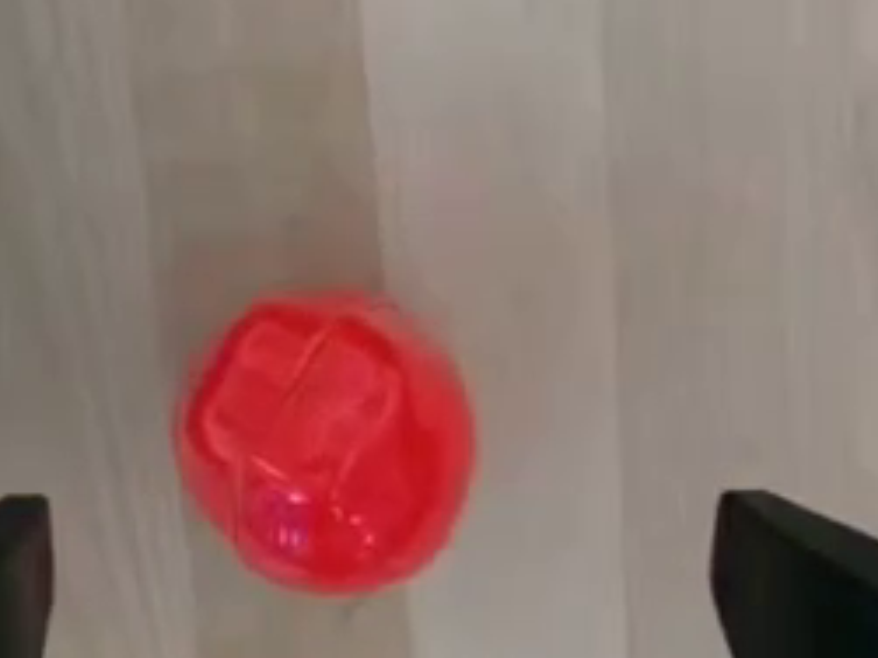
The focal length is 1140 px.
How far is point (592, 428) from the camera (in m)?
0.235
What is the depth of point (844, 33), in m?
0.215
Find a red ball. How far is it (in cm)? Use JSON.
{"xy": [323, 432], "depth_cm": 18.8}
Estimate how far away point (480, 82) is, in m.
0.223
